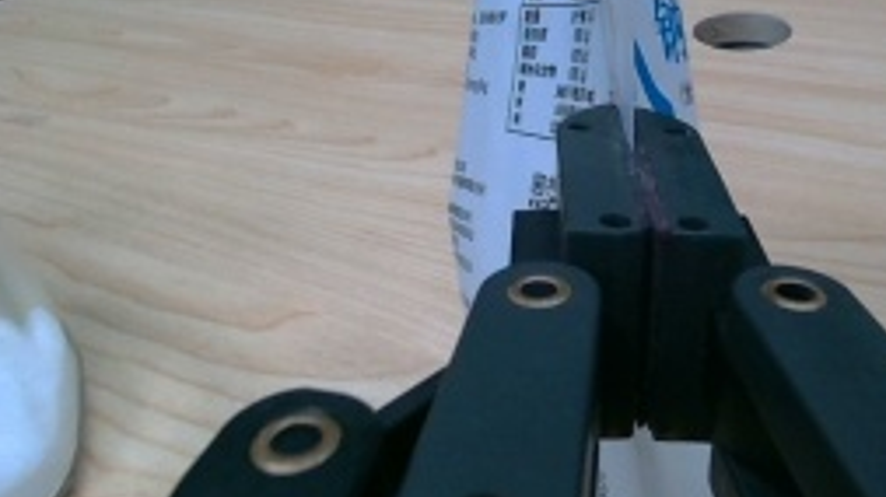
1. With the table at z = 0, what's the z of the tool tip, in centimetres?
9.7
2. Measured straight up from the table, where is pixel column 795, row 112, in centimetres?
0.0
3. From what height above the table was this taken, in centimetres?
16.2
